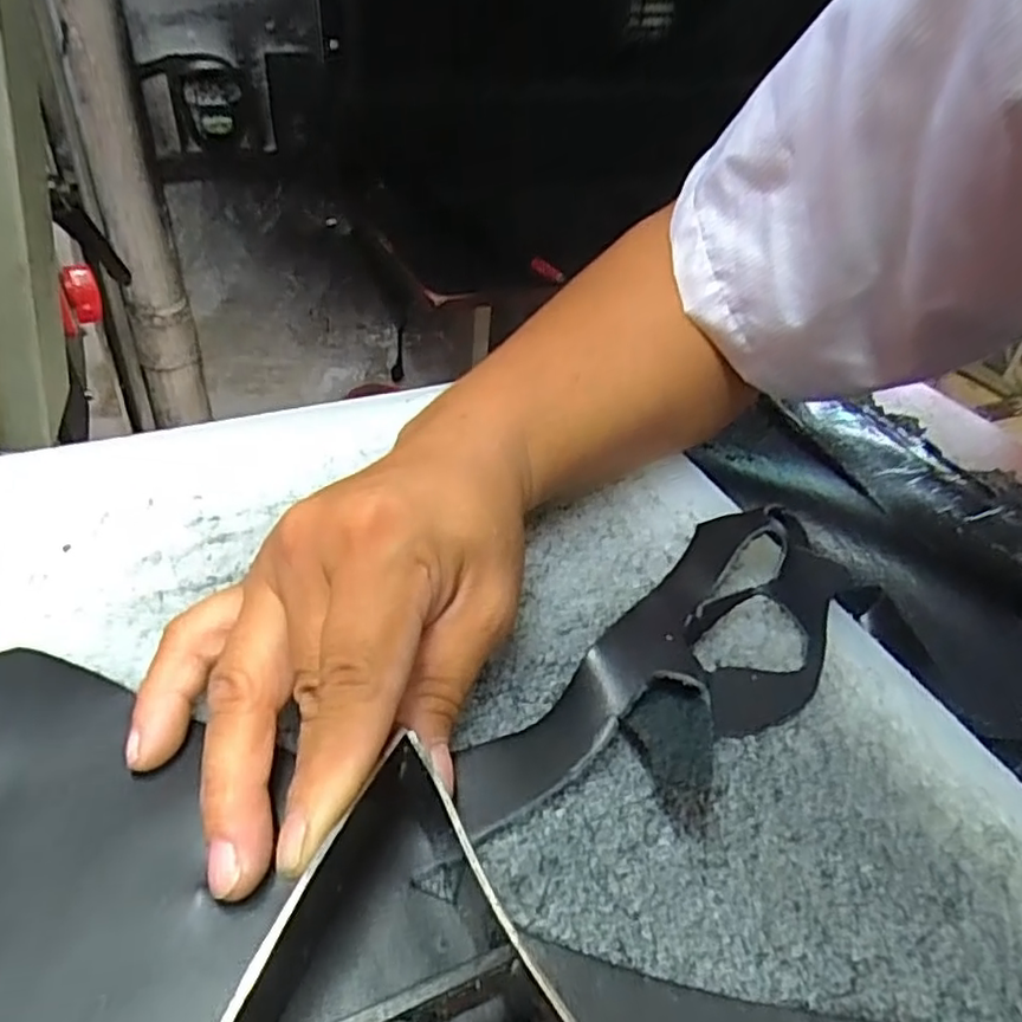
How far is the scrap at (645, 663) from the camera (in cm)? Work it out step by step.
Edge pixels: (473, 840), (802, 529)
True span ≈ 14.8 cm
Apparent span = √((802 − 473)² + (840 − 529)²) = 453 px
Focal length ≈ 750 px
Depth = focal length × true span ÷ apparent span = 750 × 14.8 ÷ 453 = 24.5 cm
